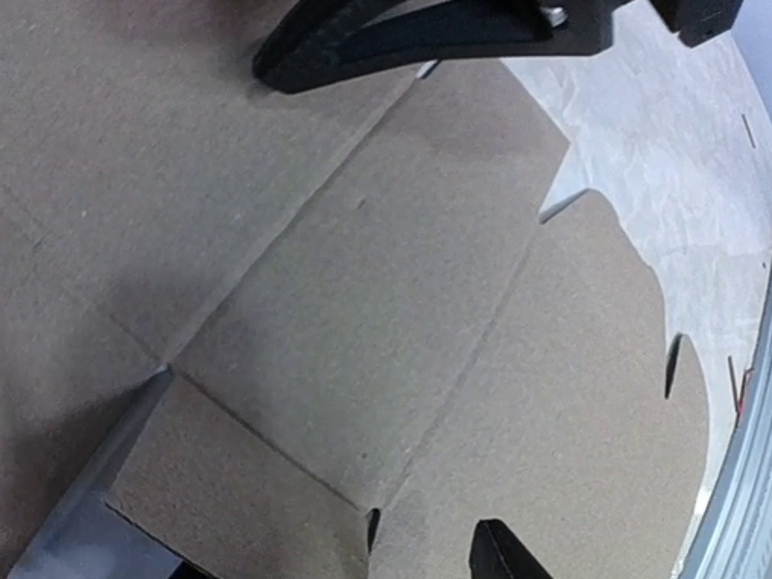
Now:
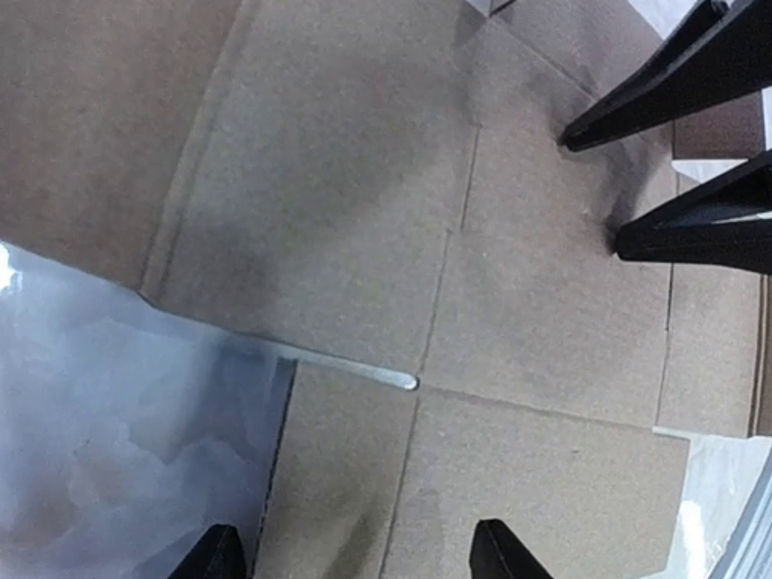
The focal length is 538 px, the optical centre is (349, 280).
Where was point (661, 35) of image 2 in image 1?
hidden
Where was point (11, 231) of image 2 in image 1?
out of view
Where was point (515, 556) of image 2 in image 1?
on the gripper
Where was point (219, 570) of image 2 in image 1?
on the gripper
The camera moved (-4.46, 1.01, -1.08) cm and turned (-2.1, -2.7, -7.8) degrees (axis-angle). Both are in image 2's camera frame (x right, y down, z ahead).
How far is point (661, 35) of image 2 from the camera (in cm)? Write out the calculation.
In image 1: hidden, so can't triangulate
Estimated depth ≈ 19.5 cm
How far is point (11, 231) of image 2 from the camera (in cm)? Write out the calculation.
In image 1: out of view, so can't triangulate
Estimated depth ≈ 8.2 cm
